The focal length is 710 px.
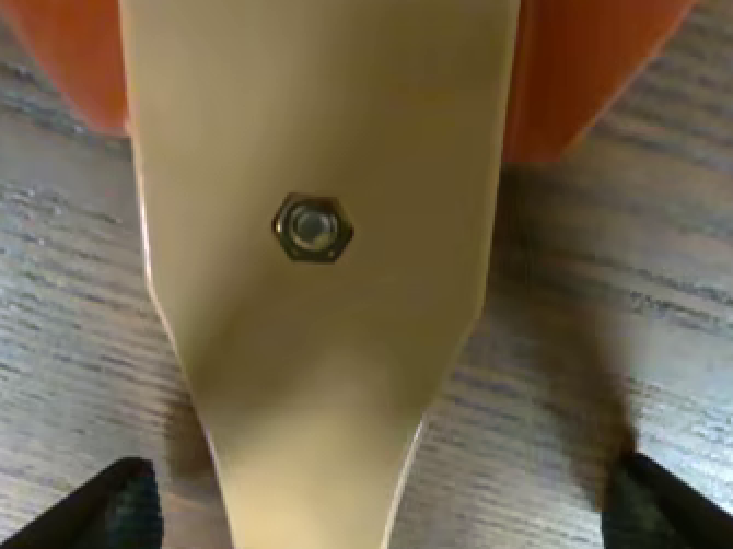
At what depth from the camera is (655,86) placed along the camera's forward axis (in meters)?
0.07

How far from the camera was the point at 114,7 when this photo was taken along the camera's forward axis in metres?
0.07

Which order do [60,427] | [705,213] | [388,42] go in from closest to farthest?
[388,42]
[705,213]
[60,427]

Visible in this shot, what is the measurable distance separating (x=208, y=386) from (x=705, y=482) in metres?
0.07

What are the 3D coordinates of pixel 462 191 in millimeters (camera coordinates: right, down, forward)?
(9, -8, 65)

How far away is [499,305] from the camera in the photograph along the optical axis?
8.8 centimetres

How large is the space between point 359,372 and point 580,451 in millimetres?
39

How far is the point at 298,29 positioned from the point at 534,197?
0.04 meters

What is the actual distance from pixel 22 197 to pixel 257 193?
0.04m

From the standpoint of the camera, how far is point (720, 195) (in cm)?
8.0

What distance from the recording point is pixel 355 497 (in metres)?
0.08

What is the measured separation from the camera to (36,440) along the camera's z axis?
104 millimetres

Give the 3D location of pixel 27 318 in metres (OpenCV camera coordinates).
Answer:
(-0.045, 0.006, 0.096)

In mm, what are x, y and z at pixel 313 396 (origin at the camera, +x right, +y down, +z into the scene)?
(-5, 13, 76)

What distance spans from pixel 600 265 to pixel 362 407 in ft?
0.11

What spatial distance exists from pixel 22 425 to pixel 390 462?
0.185ft

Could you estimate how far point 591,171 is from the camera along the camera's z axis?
0.08 metres

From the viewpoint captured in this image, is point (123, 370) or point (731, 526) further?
point (123, 370)

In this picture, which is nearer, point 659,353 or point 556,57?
point 556,57

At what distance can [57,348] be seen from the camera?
9.7cm

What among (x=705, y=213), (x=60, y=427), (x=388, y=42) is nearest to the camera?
(x=388, y=42)

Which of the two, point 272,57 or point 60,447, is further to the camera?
point 60,447

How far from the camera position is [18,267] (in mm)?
92
